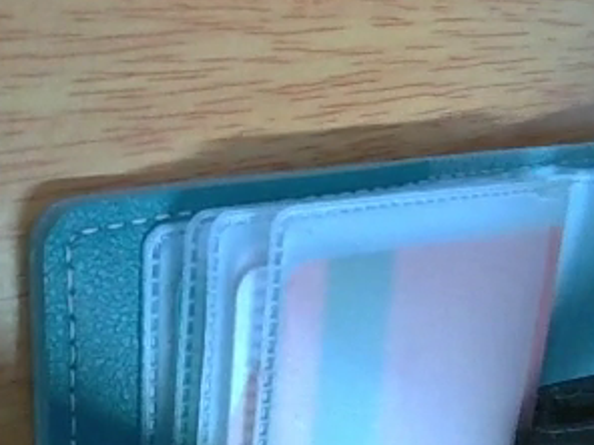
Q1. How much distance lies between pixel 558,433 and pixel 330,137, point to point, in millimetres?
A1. It comes to 58 mm.

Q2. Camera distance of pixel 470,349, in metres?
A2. That's 0.114 m.

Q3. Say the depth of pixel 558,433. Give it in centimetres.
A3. Approximately 12.2 cm.

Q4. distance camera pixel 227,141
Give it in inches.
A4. Depth: 3.6 in.

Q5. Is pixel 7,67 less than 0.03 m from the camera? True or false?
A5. false

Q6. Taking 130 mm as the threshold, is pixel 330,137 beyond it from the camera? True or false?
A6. false

